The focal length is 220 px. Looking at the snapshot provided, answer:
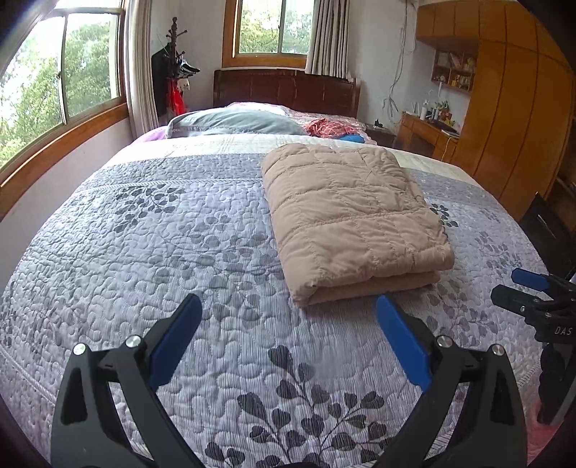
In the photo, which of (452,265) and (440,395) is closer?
(440,395)

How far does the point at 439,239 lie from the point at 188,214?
16.40 inches

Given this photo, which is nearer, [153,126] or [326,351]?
[326,351]

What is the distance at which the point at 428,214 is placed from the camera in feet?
0.926

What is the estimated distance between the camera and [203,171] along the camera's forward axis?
49.6cm

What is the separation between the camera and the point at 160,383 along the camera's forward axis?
0.204 ft

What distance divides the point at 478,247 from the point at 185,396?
0.593m

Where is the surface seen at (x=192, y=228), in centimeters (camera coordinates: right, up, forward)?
(-16.5, 1.7, 34.9)

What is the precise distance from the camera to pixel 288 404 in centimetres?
17.7

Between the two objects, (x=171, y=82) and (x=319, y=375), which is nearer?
(x=319, y=375)

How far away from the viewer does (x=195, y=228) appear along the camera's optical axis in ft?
1.149

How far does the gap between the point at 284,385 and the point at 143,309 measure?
0.640 feet

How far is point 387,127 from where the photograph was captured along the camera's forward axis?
260.1cm

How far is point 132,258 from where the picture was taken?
28.5 centimetres

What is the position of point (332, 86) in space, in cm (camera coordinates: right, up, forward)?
(51.8, 184.6, 221.3)

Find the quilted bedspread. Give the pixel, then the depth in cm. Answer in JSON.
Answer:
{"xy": [162, 252], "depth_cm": 30.1}

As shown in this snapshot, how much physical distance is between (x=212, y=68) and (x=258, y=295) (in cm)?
288.2

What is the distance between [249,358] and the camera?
0.687 feet
